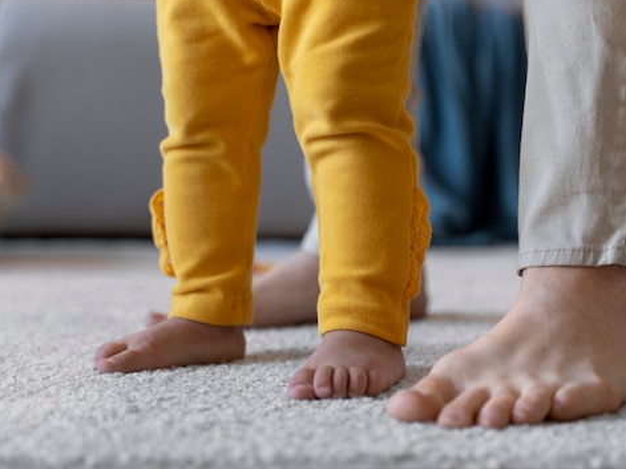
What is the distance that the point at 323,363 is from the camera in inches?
28.6

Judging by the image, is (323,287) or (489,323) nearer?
(323,287)

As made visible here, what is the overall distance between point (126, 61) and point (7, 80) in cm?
23

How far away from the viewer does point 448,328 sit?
107 cm

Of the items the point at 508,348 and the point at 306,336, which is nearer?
the point at 508,348

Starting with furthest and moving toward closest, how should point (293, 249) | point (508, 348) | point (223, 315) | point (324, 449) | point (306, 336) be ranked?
1. point (293, 249)
2. point (306, 336)
3. point (223, 315)
4. point (508, 348)
5. point (324, 449)

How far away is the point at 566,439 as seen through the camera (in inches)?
23.0

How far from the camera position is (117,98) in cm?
210

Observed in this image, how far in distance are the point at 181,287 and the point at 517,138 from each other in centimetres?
150

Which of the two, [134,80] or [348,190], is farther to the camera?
[134,80]

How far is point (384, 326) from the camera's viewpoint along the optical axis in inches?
30.0

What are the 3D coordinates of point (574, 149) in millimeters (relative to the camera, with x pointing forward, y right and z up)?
(739, 181, 59)

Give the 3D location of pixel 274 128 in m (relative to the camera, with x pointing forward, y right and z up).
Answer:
(2.09, -0.08, 0.21)

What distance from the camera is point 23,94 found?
209 centimetres

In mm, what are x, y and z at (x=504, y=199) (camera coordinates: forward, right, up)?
(2197, 394, 71)

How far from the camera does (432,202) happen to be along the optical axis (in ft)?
7.01

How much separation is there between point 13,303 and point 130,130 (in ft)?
2.90

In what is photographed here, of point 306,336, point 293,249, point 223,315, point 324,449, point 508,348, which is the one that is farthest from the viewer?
point 293,249

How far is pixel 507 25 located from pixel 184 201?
1547 millimetres

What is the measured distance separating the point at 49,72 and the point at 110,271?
0.59m

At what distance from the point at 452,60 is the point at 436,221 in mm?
338

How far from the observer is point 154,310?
4.10ft

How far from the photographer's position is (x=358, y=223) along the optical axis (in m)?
0.76
